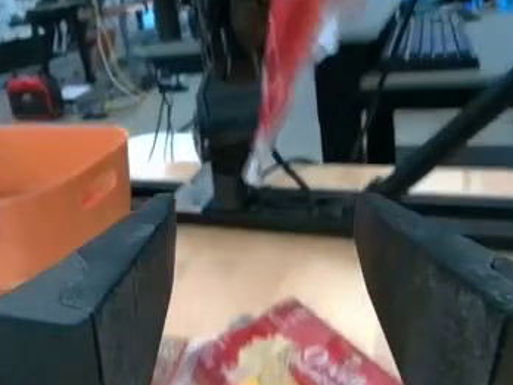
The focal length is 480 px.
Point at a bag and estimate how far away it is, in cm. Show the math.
Pixel: (36, 99)
Edges: (9, 97), (61, 97)
Size in pixels = 61 - 9 = 52 px
True size ~ 46.7 cm
Depth = focal length * true size / size in pixels = 480 * 46.7 / 52 = 431.1 cm
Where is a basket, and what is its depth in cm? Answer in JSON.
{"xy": [55, 198], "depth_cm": 43.4}
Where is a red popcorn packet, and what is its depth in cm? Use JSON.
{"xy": [285, 357], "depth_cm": 33.5}
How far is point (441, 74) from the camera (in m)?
0.781
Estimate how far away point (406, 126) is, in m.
0.847
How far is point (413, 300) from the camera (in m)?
0.083
